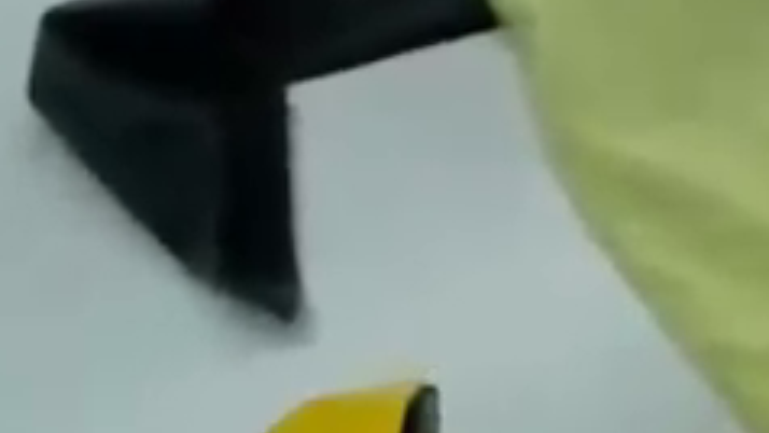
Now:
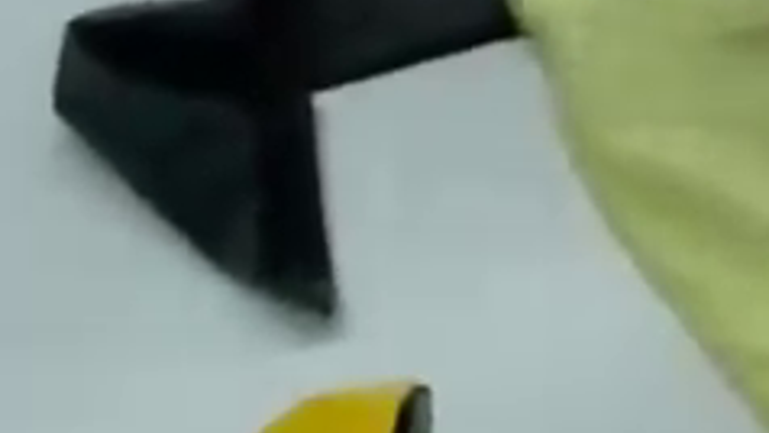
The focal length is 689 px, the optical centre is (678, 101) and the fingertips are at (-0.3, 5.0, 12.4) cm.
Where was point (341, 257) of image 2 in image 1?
[309, 257]
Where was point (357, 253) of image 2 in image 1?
[325, 252]
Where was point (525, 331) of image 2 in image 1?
[499, 329]
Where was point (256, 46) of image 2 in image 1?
[231, 39]
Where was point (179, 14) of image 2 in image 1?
[155, 6]
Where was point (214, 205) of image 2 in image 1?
[185, 204]
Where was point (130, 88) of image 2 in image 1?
[106, 82]
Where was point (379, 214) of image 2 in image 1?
[350, 211]
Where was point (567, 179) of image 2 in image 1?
[542, 173]
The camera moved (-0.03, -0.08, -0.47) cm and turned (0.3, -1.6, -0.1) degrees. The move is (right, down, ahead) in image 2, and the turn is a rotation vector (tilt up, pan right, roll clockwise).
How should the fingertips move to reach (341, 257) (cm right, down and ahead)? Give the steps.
Same point in image 1: (309, 257)
Lens distortion: too large to triangulate
Depth: about 17.6 cm
Right of the camera: about -9.6 cm
Down from the camera: about 4.5 cm
Offset = (right, down, depth) - fingertips = (-9.6, 4.5, 17.6) - (-0.3, 5.0, 12.4) = (-9.3, -0.5, 5.2) cm
If I closed now, would that point be between the fingertips? no
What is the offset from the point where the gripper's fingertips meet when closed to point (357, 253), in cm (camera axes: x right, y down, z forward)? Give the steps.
Same point in image 1: (325, 252)
Lens distortion: too large to triangulate
Depth: about 17.9 cm
Right of the camera: about -9.3 cm
Down from the camera: about 4.4 cm
Offset = (right, down, depth) - fingertips = (-9.3, 4.4, 17.9) - (-0.3, 5.0, 12.4) = (-9.0, -0.6, 5.5) cm
If I closed now, would that point be between the fingertips? no
